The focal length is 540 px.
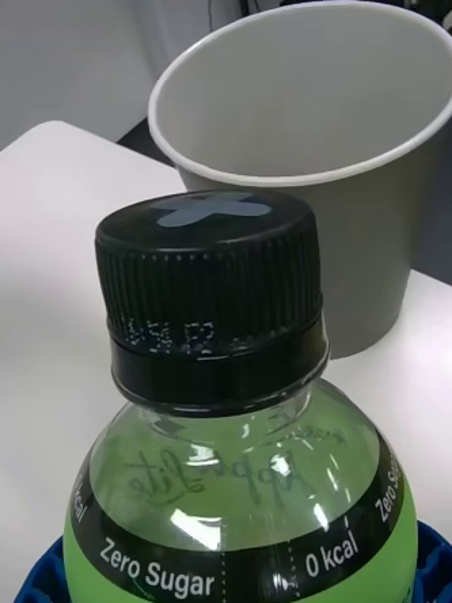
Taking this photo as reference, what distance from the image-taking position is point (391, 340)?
1.588 feet

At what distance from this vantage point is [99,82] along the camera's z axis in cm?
195.4

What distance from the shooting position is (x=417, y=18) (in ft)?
1.246

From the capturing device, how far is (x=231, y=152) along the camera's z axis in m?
0.479

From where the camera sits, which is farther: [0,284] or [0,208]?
[0,208]

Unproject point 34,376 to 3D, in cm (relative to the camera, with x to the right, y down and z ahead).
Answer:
(-19.4, 7.7, 54.7)

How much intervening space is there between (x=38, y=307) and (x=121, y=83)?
1639 mm

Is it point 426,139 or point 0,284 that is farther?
point 0,284

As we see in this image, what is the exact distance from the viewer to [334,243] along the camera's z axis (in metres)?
0.346

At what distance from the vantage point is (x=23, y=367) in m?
0.557

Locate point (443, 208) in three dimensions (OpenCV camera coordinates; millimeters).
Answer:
(626, -268, 1532)

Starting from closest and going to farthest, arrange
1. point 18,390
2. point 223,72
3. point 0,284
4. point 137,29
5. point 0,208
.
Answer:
point 223,72 < point 18,390 < point 0,284 < point 0,208 < point 137,29

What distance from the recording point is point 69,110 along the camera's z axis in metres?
1.908

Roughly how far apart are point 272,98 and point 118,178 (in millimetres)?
311

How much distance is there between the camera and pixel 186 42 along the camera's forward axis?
217.8 cm

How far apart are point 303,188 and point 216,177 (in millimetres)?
52

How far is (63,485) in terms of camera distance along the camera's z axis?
464 mm

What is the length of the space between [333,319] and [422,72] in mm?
193

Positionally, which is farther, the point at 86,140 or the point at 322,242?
the point at 86,140

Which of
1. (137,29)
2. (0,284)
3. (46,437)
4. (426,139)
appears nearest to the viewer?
(426,139)

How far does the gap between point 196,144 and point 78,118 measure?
1.668m

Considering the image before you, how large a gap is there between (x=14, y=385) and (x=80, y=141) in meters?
0.401

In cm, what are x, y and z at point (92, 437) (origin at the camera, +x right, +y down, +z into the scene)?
(-12.2, 12.5, 48.7)
